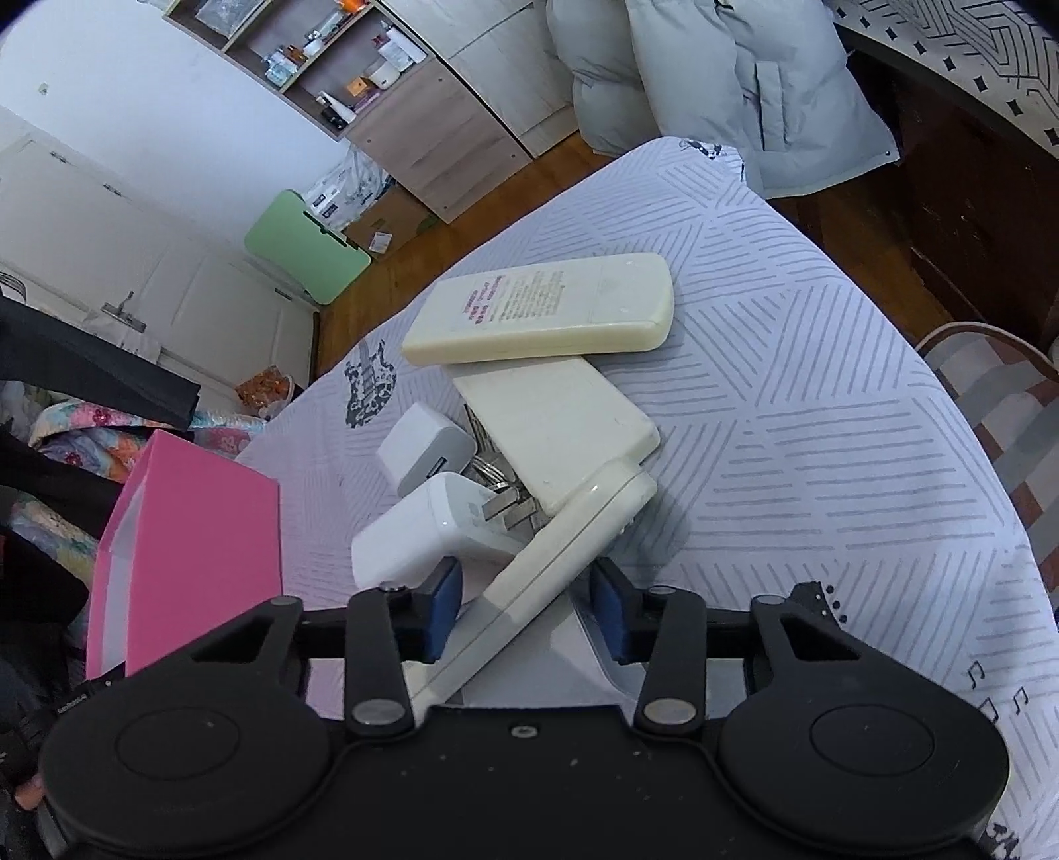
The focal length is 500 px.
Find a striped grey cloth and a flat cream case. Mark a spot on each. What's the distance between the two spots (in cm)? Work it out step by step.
Striped grey cloth: at (828, 464), depth ≈ 15.1 cm
Flat cream case: at (563, 424), depth ≈ 20.3 cm
Gap across the image ≈ 9.2 cm
Depth gap = 20.3 − 15.1 = 5.2 cm
Distance = √(gap across the image² + depth gap²) = √(9.2² + 5.2²) = 10.6 cm
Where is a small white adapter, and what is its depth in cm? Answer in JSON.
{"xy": [421, 444], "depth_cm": 23.6}
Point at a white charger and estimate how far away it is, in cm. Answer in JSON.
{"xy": [424, 536], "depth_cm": 16.4}
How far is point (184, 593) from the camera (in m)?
0.231
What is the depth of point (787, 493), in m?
0.156
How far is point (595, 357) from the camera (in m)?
0.231
